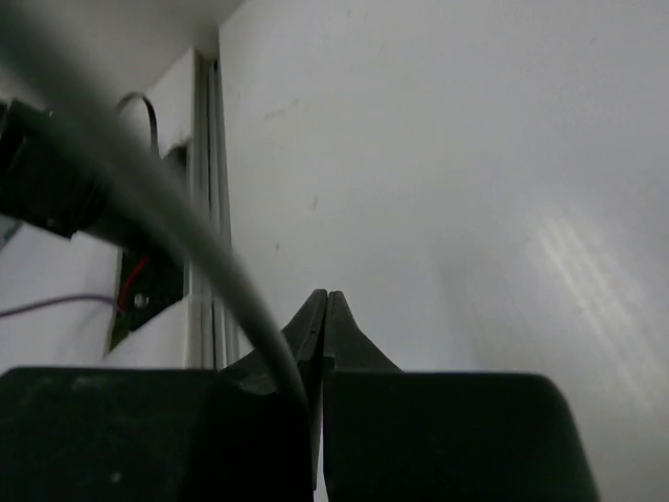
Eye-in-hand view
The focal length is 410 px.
**Question:** camera to the surface at (442, 31) distance pls
(in millimetres)
**Answer:** It's about 273 millimetres away.

**Question:** camera to the surface at (385, 329) distance pls
(in millimetres)
**Answer:** It's about 209 millimetres away.

**Question:** camera to the surface at (109, 208) distance pls
(in millimetres)
**Answer:** It's about 336 millimetres away.

**Question:** camera to the surface at (488, 362) distance pls
(in millimetres)
**Answer:** It's about 172 millimetres away.

**Question:** camera to the surface at (377, 44) distance pls
(in millimetres)
**Answer:** It's about 312 millimetres away.

**Question:** camera to the surface at (31, 211) distance pls
(in millimetres)
**Answer:** It's about 292 millimetres away.

**Question:** is the camera less than 60 millimetres away from the surface at (649, 438)
True or false?
**Answer:** false

**Question:** Estimate how far the surface at (442, 31) lies from the surface at (649, 438) in the physical scene. (in millimetres)
**Answer:** My estimate is 253 millimetres.

